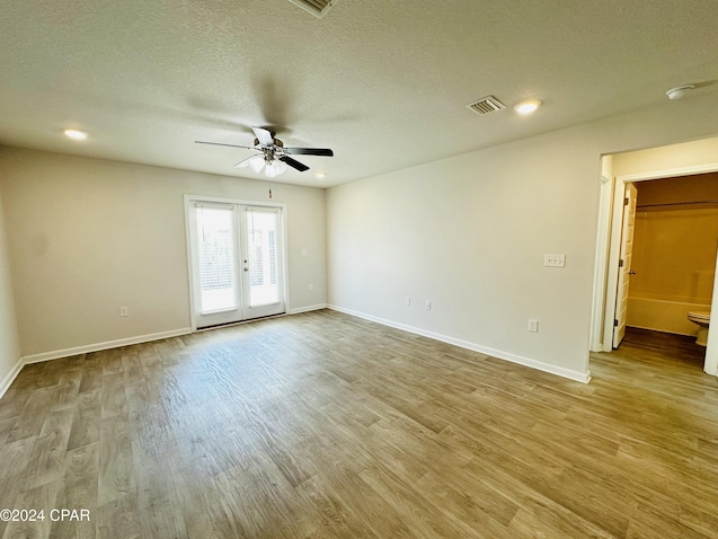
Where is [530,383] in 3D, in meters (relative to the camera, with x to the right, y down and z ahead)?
(1.70, 1.13, 2.80)

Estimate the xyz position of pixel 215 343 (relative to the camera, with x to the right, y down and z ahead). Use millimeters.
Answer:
(-2052, 1058, 4060)

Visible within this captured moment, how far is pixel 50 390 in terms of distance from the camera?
9.05 feet

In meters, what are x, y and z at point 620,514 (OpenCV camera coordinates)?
(1.35, 1.27, 1.46)

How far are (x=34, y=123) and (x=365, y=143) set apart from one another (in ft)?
10.2

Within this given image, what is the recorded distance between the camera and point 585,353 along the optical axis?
2.79m

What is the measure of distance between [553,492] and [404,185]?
149 inches

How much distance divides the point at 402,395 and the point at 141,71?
3158 millimetres

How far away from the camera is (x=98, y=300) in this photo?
3768 mm

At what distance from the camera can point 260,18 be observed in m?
1.42

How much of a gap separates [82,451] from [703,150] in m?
6.06

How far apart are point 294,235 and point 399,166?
248 centimetres

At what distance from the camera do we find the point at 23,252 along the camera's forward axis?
10.9ft

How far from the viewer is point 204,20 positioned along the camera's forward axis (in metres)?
1.43

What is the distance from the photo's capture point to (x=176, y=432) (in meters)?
2.14

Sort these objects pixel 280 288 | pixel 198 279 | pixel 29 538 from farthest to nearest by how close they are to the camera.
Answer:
pixel 280 288
pixel 198 279
pixel 29 538

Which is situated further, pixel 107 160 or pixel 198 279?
pixel 198 279

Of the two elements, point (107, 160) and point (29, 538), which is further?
point (107, 160)

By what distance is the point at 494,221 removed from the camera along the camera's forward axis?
3.39 meters

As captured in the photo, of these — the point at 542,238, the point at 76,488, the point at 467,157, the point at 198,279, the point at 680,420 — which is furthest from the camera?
the point at 198,279

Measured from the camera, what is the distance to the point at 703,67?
1.79 meters

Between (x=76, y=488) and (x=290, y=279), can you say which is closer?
(x=76, y=488)

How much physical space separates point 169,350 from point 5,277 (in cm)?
178
